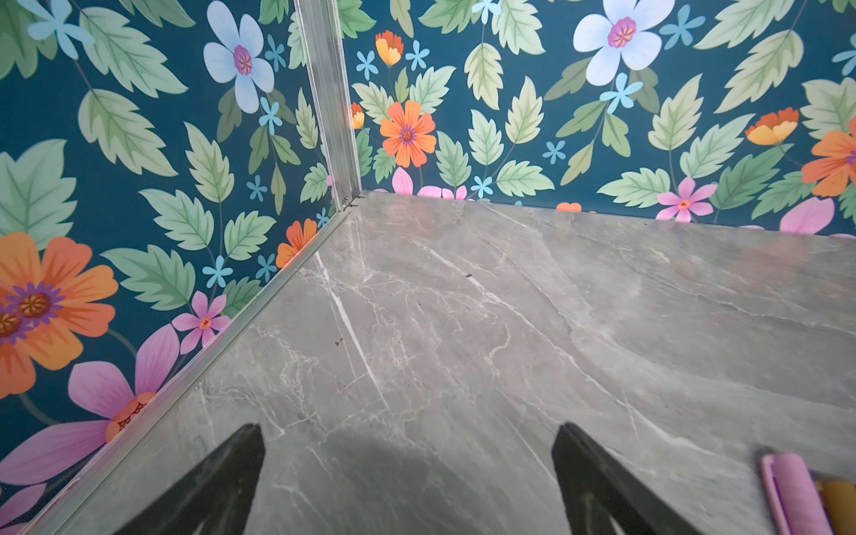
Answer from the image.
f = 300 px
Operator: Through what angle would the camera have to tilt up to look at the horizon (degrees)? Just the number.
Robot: 37
